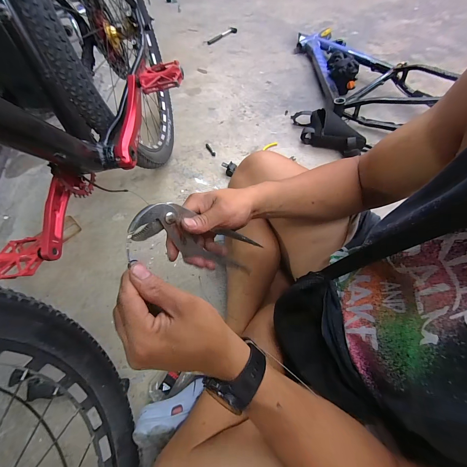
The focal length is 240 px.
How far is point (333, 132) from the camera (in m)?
0.889
